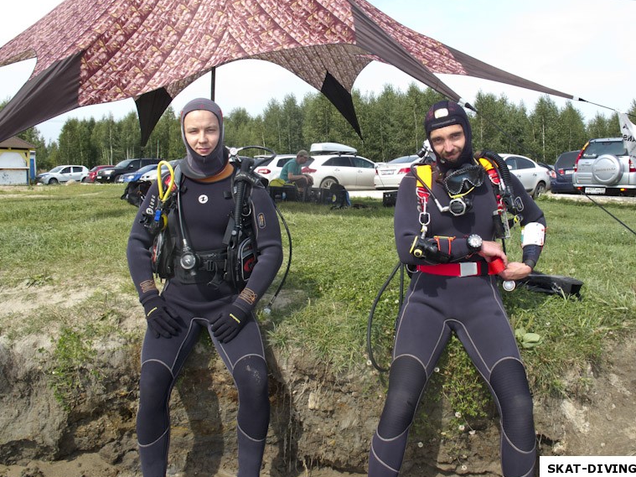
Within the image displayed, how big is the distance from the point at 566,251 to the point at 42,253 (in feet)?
17.1

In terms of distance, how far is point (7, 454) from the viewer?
3321 mm

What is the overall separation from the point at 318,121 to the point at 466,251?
41.5m

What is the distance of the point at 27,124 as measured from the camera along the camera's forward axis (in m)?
6.24

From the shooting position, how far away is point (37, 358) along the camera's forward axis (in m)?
3.27

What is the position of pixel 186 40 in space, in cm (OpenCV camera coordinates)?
(-166, -249, 672)

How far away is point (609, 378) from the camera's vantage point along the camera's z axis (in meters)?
3.18

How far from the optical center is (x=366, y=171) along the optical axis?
56.5 feet

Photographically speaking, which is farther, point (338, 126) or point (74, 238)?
point (338, 126)

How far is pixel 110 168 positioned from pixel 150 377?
3363 cm

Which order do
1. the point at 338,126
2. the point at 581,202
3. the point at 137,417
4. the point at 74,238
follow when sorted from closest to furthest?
1. the point at 137,417
2. the point at 74,238
3. the point at 581,202
4. the point at 338,126

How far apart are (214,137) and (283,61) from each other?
306 inches

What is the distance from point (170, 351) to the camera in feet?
9.26

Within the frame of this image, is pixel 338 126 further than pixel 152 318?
Yes

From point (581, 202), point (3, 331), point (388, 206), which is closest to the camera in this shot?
point (3, 331)

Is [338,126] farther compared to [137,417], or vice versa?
[338,126]

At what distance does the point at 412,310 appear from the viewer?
9.34ft

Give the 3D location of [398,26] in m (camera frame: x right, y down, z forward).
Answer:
(1.21, -3.20, 8.02)

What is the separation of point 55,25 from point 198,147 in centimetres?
568

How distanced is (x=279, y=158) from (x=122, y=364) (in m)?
13.9

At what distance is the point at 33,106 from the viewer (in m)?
6.16

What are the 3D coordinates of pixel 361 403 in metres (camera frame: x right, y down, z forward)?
(0.27, 1.00, 3.22)

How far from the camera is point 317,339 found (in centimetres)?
328
